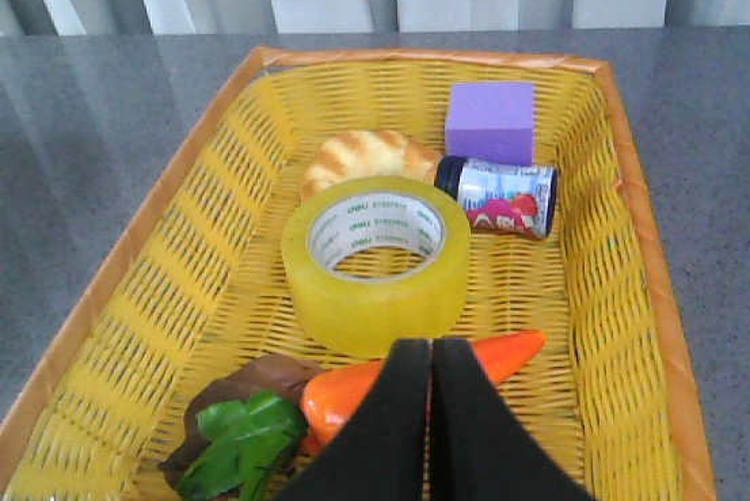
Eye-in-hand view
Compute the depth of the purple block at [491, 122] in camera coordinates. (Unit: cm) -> 44.7cm
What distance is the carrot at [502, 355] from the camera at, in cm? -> 35.1cm
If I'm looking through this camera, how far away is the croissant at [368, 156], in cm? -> 46.5cm
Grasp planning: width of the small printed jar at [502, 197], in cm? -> 4.4cm
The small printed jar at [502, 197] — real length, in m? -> 0.072m
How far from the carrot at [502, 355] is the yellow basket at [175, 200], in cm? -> 20.9cm
